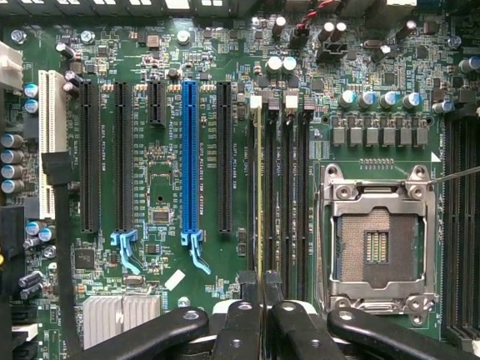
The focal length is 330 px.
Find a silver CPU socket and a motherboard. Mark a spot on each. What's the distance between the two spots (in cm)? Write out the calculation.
Silver CPU socket: pixel (379, 242), depth ~ 20.5 cm
Motherboard: pixel (163, 142), depth ~ 20.2 cm
Gap in the image plane ~ 14.8 cm
Depth gap = 20.5 - 20.2 = 0.3 cm
Total distance = sqrt(gap in the image plane**2 + depth gap**2) = sqrt(14.8**2 + 0.3**2) = 14.8 cm
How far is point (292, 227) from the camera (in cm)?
20.3
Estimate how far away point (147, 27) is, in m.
0.201
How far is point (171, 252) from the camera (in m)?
0.204
